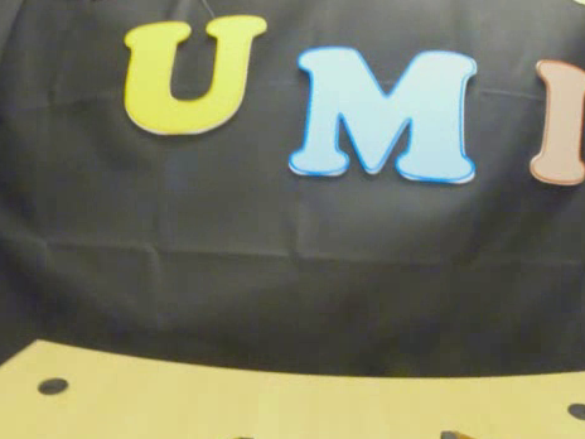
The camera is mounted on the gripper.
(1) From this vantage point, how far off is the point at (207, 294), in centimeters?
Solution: 72.2 cm
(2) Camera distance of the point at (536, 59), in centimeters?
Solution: 61.6 cm
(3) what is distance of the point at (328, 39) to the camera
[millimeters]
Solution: 659 mm
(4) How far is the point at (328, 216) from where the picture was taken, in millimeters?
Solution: 683 mm
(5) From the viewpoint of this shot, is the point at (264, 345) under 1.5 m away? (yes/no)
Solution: yes
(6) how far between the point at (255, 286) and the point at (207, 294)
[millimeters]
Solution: 94 mm
